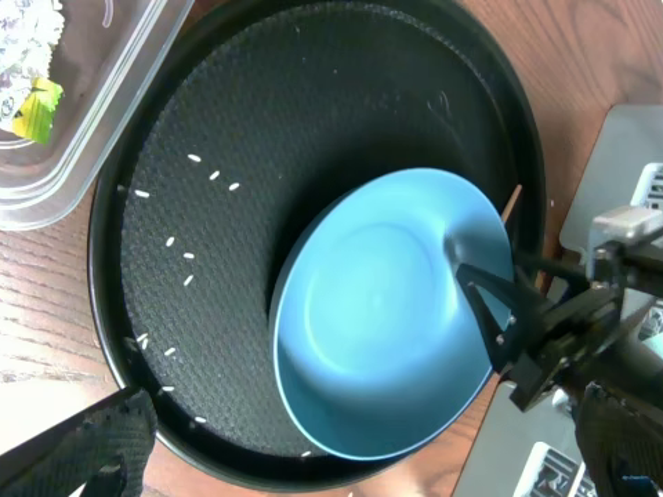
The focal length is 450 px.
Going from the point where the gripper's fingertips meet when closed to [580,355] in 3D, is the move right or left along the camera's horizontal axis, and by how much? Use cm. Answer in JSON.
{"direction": "right", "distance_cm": 14.4}

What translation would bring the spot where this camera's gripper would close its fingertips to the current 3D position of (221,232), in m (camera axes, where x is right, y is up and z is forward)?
(-0.071, 0.043, 0.177)

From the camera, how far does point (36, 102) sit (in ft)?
0.638

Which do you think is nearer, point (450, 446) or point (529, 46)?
point (529, 46)

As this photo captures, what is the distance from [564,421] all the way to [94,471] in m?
0.414

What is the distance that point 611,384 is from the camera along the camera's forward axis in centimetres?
24.8

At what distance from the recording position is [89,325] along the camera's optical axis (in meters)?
0.252

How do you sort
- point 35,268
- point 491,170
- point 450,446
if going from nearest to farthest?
point 35,268 < point 491,170 < point 450,446

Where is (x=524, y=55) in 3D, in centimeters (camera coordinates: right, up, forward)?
(16.8, 16.8, 37.8)

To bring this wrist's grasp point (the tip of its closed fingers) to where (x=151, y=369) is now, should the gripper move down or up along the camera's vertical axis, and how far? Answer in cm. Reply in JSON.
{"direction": "down", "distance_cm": 3.5}

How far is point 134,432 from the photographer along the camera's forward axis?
0.298 ft

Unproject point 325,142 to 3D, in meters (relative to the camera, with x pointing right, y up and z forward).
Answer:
(-0.003, 0.069, 0.294)

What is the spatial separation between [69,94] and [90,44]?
2.6cm

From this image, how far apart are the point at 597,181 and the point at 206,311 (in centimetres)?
40.3

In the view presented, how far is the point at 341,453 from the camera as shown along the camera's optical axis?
0.953 feet

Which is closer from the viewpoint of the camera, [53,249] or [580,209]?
[53,249]

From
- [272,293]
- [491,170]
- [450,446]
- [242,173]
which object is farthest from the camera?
[450,446]

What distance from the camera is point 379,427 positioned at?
325 mm

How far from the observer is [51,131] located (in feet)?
0.700

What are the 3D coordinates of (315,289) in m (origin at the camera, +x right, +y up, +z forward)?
(-0.010, -0.028, 0.309)

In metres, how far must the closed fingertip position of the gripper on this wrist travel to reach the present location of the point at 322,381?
0.236

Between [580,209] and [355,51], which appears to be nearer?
[355,51]

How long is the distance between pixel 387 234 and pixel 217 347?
5.55 inches

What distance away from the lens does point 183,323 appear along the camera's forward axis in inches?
10.66

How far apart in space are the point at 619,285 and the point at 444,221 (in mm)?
131

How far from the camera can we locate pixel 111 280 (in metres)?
0.243

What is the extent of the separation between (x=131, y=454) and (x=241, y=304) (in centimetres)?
19.7
